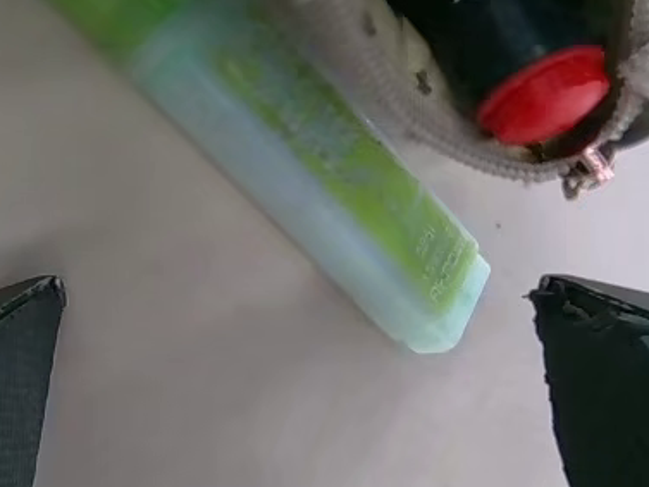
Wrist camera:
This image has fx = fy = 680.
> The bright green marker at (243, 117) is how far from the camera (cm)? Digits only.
11.6
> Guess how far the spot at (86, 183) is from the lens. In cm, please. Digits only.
10.5
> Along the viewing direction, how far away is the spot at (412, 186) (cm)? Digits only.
13.6
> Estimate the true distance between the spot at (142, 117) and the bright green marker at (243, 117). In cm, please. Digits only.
1.7
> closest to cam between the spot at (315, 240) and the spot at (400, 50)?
spot at (400, 50)
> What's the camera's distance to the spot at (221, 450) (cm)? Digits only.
11.2
